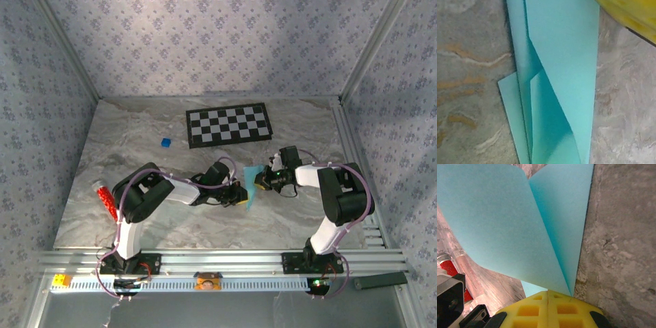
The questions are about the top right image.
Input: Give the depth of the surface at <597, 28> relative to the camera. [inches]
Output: 4
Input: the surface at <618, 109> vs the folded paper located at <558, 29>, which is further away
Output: surface at <618, 109>
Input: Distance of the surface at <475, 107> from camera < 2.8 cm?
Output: No.
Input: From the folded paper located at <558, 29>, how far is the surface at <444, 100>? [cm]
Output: 4
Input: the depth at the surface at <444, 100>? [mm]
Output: 61
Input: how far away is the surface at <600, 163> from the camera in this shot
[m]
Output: 0.14
